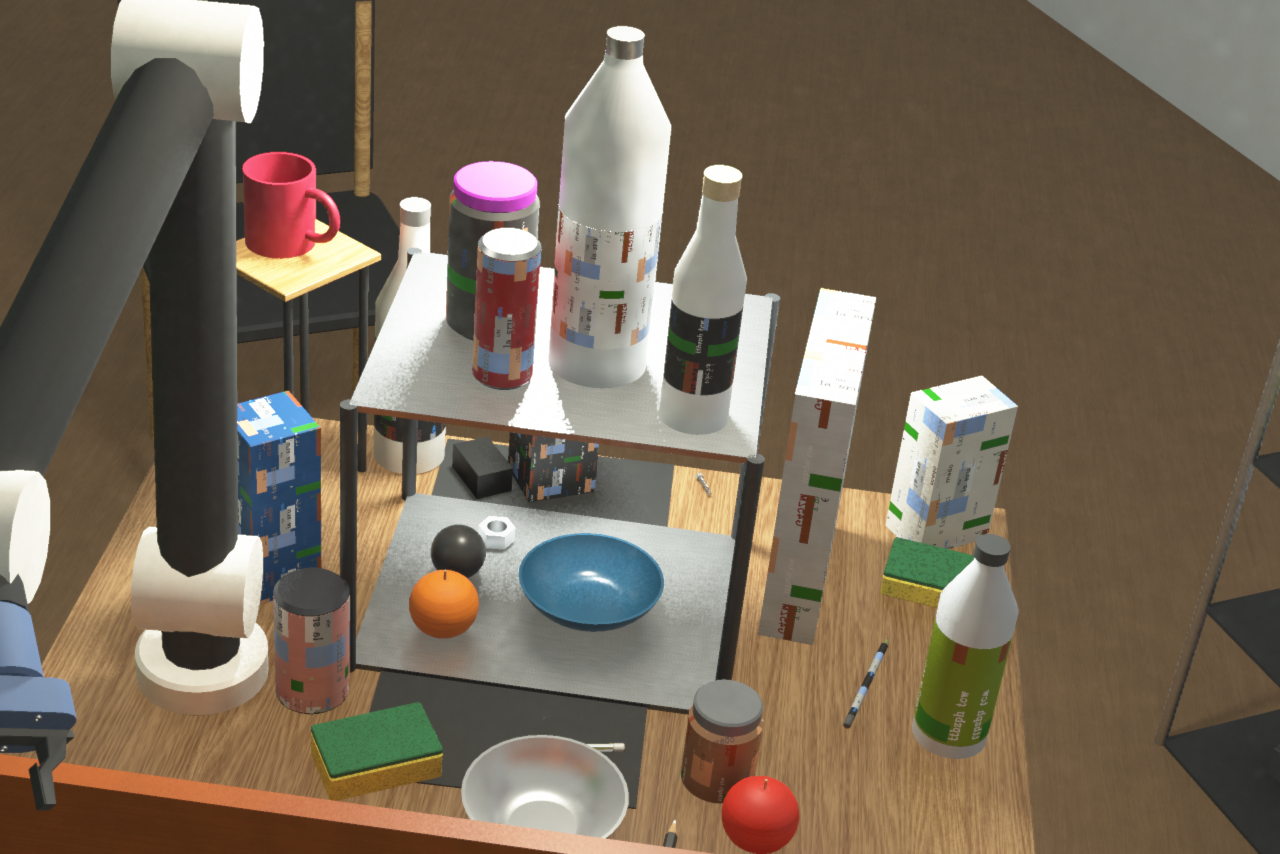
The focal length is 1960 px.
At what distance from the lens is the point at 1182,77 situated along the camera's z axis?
523.5 centimetres

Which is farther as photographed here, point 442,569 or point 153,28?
point 442,569

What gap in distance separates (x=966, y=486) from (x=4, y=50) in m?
3.649

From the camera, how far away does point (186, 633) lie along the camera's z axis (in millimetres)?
1719

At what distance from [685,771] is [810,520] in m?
0.269

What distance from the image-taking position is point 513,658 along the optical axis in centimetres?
183.6

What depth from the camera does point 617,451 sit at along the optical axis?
3688mm

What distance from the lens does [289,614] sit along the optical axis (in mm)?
1694

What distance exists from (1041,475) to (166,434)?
2417mm

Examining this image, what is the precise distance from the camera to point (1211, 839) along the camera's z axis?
2.966m

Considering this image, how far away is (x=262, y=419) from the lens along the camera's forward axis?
5.932ft

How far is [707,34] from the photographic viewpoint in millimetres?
5413

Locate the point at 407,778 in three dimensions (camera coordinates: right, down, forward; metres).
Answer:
(-0.201, 0.303, 1.687)

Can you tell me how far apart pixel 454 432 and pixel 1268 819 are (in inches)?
62.96

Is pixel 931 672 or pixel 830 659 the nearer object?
pixel 931 672

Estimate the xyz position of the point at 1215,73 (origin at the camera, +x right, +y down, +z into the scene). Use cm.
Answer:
(150.3, -92.3, 511.0)

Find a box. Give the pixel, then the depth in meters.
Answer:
(280, 485), 1.815 meters

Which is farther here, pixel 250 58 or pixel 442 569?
pixel 442 569
